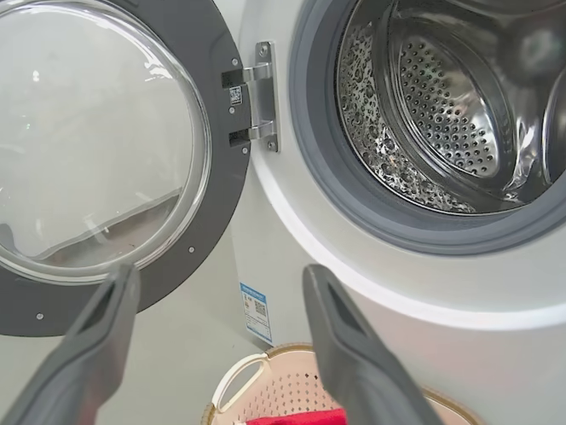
[request] Depth of the point at (x=205, y=223) from the viewer?
[reply] 52.8 cm
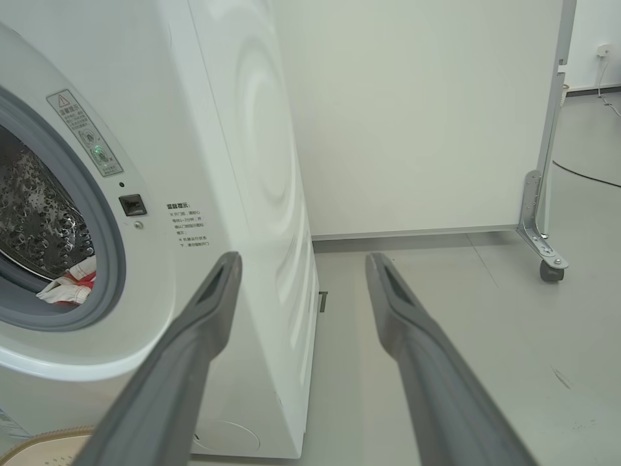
[request] Depth of the point at (x=35, y=400) from the viewer?
[reply] 45.2 cm
